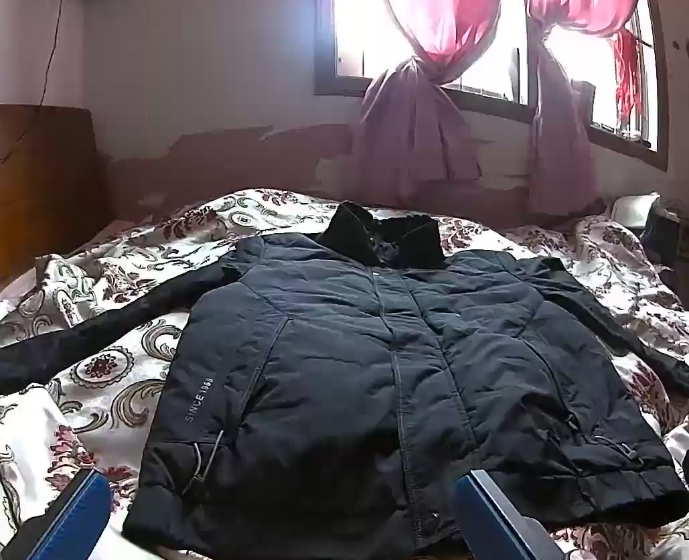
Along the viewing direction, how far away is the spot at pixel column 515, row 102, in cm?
Looks like 150.2cm.
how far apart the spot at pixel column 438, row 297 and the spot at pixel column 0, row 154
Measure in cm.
About 110.2cm apart.
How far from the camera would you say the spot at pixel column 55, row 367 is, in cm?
I'd say 41.1cm.
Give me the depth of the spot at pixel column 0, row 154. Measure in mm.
Close to 766mm.
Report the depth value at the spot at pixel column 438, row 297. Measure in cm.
Around 62.7cm.
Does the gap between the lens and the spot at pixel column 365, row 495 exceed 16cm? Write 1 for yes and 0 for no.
1
